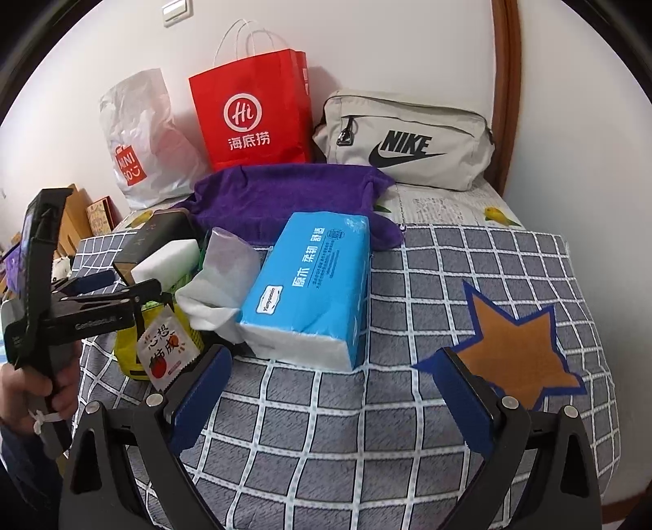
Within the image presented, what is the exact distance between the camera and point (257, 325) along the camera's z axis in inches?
6.88

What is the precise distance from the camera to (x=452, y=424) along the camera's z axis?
0.15 meters

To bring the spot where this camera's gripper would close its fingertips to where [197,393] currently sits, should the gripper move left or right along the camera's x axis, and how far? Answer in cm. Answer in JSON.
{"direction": "left", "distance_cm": 4.8}

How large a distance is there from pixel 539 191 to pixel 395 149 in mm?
362

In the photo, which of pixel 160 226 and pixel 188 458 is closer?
pixel 188 458

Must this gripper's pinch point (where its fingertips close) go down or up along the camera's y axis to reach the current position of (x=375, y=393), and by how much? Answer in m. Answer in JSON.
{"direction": "down", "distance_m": 0.053}

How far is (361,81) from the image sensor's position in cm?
44.7

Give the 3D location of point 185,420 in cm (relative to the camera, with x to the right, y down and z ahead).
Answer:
(-4.7, 4.6, 6.1)

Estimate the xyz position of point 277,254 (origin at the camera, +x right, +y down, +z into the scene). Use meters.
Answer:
(-0.050, -0.022, 0.229)

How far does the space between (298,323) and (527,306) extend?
0.836 ft

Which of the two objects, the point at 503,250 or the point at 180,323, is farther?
the point at 503,250

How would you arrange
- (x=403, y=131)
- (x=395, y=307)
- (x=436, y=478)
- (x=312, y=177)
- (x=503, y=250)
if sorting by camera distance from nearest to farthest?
(x=436, y=478), (x=395, y=307), (x=503, y=250), (x=403, y=131), (x=312, y=177)

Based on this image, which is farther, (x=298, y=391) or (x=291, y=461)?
(x=298, y=391)

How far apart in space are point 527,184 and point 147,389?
30.98 inches

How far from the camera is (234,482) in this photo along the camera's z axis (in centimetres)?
13.1

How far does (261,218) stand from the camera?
30.8 cm

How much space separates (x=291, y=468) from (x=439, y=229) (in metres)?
0.32

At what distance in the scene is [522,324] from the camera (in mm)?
209

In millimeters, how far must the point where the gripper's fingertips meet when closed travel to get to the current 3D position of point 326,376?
80

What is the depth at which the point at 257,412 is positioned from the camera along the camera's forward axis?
0.18 meters

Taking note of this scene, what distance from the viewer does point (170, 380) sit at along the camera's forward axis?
0.575 feet

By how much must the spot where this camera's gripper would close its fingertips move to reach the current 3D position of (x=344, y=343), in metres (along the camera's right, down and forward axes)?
(0.008, 0.008, 0.037)

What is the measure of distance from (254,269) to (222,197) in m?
0.28

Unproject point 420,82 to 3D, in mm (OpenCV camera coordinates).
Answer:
(212, -460, 434)

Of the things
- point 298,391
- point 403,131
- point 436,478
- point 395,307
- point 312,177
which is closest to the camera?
point 436,478

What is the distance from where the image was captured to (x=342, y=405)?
178mm

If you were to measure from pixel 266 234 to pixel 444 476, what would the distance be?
323mm
